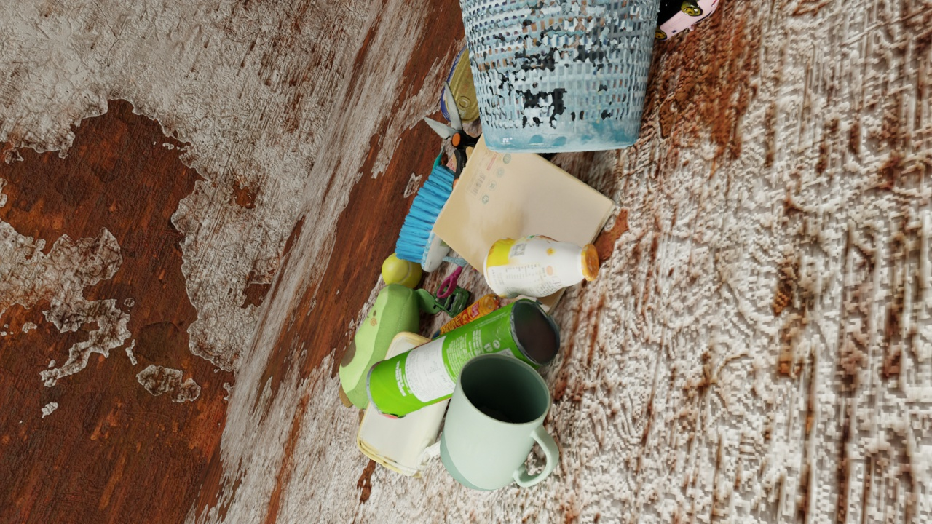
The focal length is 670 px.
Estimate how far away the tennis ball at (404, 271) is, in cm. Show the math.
Edges: (380, 271), (422, 271)
True span across the line of sight: about 6.8 cm
Apparent span = 422 - 380 = 42 px
Depth = focal length * true span / apparent span = 670 * 6.8 / 42 = 108.5 cm
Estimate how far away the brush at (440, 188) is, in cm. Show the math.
Edges: (446, 84), (405, 260)
True span across the line of sight: about 26.8 cm
Apparent span = sqrt((446 - 405)^2 + (260 - 84)^2) = 181 px
Depth = focal length * true span / apparent span = 670 * 26.8 / 181 = 99.2 cm
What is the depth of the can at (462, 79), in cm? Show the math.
Edges: (463, 46), (475, 119)
True span across the line of sight: about 12.4 cm
Apparent span = sqrt((475 - 463)^2 + (119 - 46)^2) = 74 px
Depth = focal length * true span / apparent span = 670 * 12.4 / 74 = 112.3 cm
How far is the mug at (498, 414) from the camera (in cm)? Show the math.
Edges: (495, 353), (495, 490)
True span across the line of sight: about 12.4 cm
Apparent span = 490 - 353 = 137 px
Depth = focal length * true span / apparent span = 670 * 12.4 / 137 = 60.6 cm
